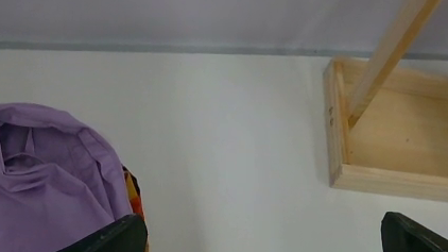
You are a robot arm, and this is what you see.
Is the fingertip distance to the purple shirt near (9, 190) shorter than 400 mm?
Yes
